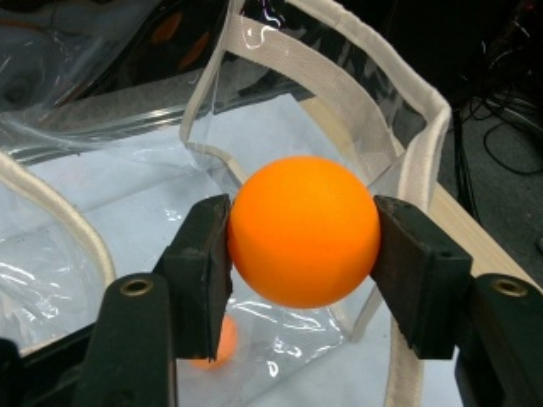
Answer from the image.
Which is the closer of the two, point (x=214, y=155) or the orange ball located at (x=302, y=231)?
The orange ball located at (x=302, y=231)
Find the real distance, not the image one, between point (x=421, y=163) and the orange ball located at (x=302, y=231). In inches, please.
Around 2.5 inches
If I drew a straight line from point (x=391, y=172) to point (x=445, y=58), how long would it be? In inches, please.
Around 57.0 inches
How far off is point (x=391, y=172) from whoever took this picture? In inches, please.
Around 5.3 inches
Is distance camera to point (x=421, y=163) smaller than 2.4 inches?
No
